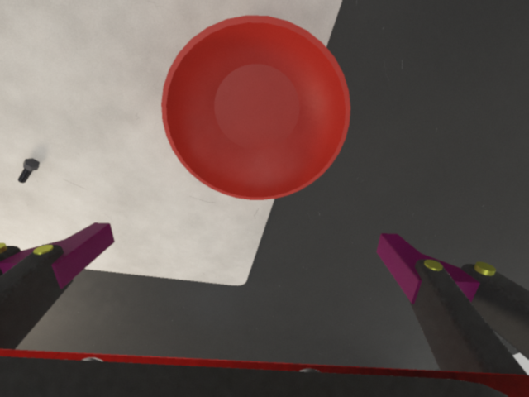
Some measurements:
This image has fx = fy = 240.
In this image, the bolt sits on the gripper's left.
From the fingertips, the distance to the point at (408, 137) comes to 7 in.
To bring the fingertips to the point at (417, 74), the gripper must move 5 in right, 3 in up and 5 in forward.
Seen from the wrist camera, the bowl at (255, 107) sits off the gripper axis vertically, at 2 in up.
